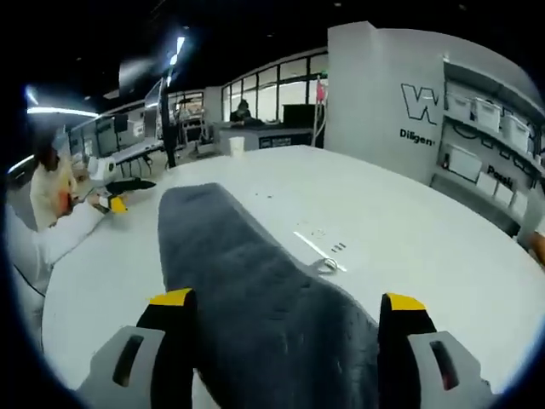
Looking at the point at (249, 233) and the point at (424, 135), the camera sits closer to the point at (249, 233).
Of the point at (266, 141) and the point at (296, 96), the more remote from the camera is the point at (296, 96).
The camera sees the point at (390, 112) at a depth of 6ft.
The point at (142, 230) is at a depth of 1ft.
